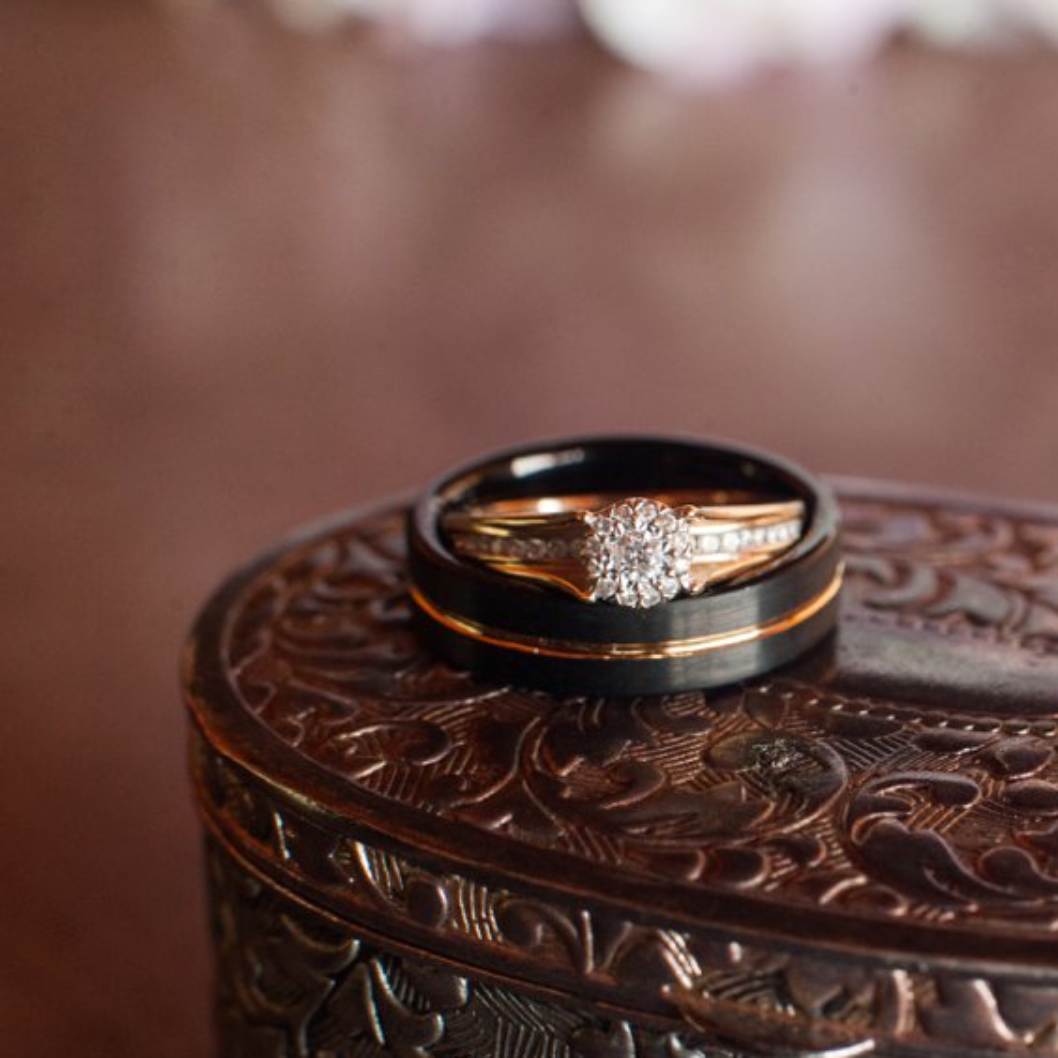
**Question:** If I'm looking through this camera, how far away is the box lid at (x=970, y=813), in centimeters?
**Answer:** 16.4 cm.

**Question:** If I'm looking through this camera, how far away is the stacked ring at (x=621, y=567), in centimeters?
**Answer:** 17.1 cm.

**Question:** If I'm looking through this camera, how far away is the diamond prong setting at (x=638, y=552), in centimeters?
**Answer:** 17.1 cm.

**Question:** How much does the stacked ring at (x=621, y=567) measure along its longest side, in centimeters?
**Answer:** 2.2 cm.

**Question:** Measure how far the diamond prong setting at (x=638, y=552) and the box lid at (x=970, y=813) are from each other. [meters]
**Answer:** 0.022 m.

